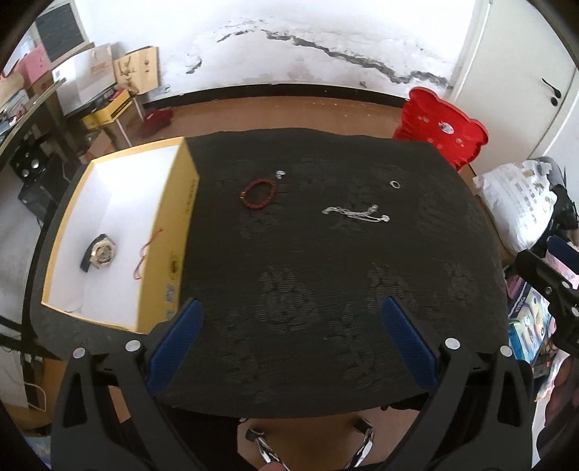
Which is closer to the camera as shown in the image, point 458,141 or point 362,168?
point 362,168

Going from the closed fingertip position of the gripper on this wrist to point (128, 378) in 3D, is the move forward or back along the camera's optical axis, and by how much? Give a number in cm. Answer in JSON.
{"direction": "back", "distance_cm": 8.4}

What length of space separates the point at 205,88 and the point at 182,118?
294mm

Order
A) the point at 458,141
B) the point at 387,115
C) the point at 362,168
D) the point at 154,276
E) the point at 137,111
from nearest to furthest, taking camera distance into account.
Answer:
the point at 154,276
the point at 362,168
the point at 458,141
the point at 137,111
the point at 387,115

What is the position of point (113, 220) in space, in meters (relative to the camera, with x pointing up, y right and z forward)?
(0.031, -0.372, 0.356)

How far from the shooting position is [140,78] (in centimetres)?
94.1

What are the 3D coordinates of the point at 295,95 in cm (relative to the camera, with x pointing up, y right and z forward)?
(102.7, 4.0, 140.2)

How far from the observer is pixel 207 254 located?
338mm

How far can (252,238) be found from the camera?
35.5cm

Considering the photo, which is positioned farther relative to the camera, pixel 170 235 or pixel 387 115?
pixel 387 115

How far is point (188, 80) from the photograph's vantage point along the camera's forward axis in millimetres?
1199

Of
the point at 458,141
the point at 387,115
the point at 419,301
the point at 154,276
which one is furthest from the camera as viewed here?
the point at 387,115

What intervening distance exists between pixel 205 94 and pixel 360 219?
158.6 cm

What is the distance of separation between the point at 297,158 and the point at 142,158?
0.316m

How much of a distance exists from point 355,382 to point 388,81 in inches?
71.72

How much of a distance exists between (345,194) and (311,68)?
53.29 inches

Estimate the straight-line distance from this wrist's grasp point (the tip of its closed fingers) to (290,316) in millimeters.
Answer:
186

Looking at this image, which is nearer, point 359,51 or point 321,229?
point 321,229

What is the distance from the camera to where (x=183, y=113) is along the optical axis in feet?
4.303

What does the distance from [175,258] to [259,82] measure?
1509 millimetres

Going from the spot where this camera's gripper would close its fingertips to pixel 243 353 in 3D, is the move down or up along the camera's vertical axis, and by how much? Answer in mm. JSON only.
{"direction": "down", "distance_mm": 128}

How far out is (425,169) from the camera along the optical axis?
0.461m

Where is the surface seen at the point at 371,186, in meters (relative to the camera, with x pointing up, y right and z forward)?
(0.098, 0.163, 0.419)

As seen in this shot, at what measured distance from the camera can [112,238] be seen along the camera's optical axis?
1.106ft

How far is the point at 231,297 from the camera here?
0.307 meters

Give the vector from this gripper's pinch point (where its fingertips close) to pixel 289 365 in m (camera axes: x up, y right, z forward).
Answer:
(-0.141, -0.001, 0.134)

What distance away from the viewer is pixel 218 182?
0.409 metres
